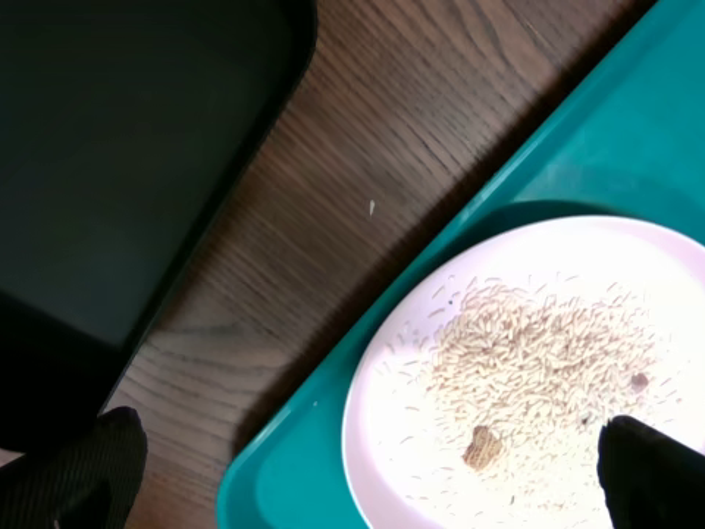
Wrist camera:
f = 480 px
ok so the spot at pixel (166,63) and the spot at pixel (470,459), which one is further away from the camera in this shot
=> spot at pixel (470,459)
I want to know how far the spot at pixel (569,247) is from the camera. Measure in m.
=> 0.189
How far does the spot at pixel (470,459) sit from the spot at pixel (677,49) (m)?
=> 0.190
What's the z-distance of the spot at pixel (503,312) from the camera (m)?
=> 0.196
